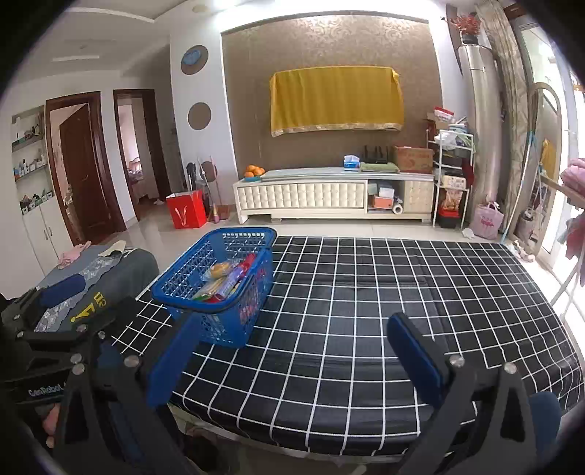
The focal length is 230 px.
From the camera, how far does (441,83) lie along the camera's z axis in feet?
4.21

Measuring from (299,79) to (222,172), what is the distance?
3.990 feet

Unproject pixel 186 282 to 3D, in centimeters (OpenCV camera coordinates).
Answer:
(-22.1, 7.2, 42.1)

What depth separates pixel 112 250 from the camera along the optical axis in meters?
0.79

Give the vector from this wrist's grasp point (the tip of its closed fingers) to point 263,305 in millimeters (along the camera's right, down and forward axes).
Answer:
(-64, 86, 336)

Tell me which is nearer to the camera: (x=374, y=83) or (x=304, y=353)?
(x=304, y=353)

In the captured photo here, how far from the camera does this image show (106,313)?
0.09 metres

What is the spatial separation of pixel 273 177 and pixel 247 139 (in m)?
0.60

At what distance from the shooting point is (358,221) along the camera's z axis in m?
1.83

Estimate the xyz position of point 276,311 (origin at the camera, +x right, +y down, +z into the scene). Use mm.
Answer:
(-35, 129, 448)

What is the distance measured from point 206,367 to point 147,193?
4369mm

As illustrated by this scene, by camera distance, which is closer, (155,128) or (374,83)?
(374,83)

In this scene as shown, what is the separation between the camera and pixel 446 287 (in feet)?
1.42

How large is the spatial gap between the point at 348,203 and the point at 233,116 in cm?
142.0

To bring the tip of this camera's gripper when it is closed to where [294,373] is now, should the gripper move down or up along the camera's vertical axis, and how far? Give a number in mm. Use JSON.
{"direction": "down", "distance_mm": 162}

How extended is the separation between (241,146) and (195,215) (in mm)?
825

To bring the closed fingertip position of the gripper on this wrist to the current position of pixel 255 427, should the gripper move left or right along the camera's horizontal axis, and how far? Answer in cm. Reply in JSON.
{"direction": "left", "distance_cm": 5.4}

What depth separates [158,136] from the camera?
282.3 centimetres

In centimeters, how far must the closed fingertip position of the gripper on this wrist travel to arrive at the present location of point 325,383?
23.9

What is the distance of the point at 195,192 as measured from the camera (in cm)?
193.8

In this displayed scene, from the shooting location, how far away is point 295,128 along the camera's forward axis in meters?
1.78

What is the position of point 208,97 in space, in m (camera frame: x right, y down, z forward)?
(-0.866, -1.536, 1.778)

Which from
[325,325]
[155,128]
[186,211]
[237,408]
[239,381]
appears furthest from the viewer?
[155,128]

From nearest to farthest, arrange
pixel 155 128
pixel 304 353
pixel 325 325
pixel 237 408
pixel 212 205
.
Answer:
pixel 237 408 → pixel 304 353 → pixel 325 325 → pixel 212 205 → pixel 155 128

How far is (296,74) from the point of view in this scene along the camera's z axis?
1.52 m

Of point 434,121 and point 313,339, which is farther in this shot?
point 434,121

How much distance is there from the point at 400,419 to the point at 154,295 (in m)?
0.42
